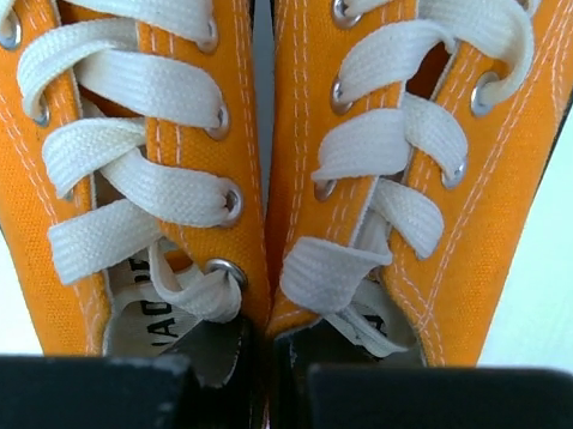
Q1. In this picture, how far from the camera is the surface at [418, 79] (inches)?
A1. about 4.1 inches

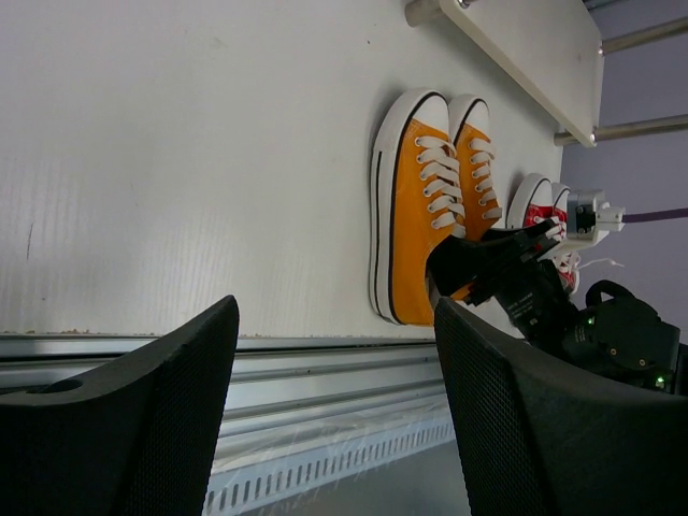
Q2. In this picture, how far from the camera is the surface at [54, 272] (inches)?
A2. about 9.7 inches

